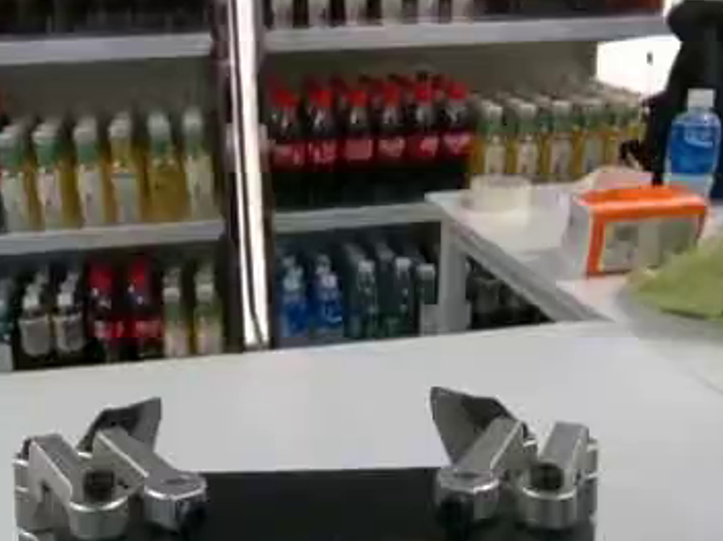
Tell me how far into the scene pixel (132, 262) sits, measured from the camera.
a. 2.10 metres
b. 1.46 metres
b. 1.46 metres
please estimate depth for pixel (77, 182)
a. 0.70 metres
b. 1.29 metres
b. 1.29 metres
At what distance from the camera does pixel (412, 153) appear?
a. 2.85 metres
b. 1.44 metres
b. 1.44 metres
Distance, pixel (277, 445) to pixel (132, 262)?
a. 0.71 metres
b. 1.04 metres
c. 2.27 metres
d. 1.54 metres
b. 1.04 metres
I'd like to know the distance between pixel (412, 153) and pixel (77, 182).
a. 2.53 metres
b. 1.32 metres
c. 0.68 metres
c. 0.68 metres
Farther one, pixel (318, 313) or pixel (277, 445)?
a. pixel (318, 313)
b. pixel (277, 445)
a. pixel (318, 313)
Could you check if pixel (27, 126) is closer to the camera than 3 metres?
a. No
b. Yes
b. Yes
Need depth of pixel (44, 284) from the camera.
a. 2.88 metres
b. 1.40 metres
b. 1.40 metres
